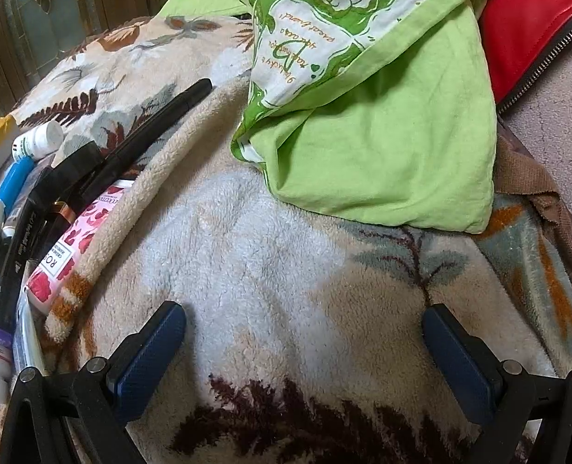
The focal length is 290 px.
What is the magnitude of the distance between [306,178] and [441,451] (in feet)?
0.430

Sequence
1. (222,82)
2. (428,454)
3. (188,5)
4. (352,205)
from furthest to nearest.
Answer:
(188,5), (222,82), (352,205), (428,454)

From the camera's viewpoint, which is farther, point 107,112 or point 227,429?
point 107,112

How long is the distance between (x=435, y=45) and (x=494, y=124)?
0.158 ft

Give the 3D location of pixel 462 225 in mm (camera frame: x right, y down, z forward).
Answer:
(87, -3, 122)

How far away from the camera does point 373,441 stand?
7.7 cm

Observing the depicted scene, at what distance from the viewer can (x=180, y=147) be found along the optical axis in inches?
5.76

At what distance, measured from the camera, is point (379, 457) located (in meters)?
0.073

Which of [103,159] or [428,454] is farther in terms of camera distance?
[103,159]

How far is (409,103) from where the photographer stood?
0.379 feet

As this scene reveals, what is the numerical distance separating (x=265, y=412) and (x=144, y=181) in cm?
12.1

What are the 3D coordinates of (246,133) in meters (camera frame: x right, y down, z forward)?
(-0.020, -0.049, 0.135)

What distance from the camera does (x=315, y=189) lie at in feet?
0.429

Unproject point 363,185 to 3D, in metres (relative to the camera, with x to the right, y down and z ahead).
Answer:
(0.035, -0.021, 0.126)

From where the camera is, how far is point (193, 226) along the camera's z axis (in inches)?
5.45

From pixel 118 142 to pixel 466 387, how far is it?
25.5cm

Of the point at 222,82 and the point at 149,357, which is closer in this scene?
the point at 149,357

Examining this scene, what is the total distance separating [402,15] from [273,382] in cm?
16.7

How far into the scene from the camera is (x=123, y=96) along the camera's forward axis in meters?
0.234

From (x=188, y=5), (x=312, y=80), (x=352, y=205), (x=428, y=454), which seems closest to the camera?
(x=428, y=454)

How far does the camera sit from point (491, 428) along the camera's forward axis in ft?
0.131

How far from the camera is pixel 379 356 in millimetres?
98

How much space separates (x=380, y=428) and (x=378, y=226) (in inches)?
3.59
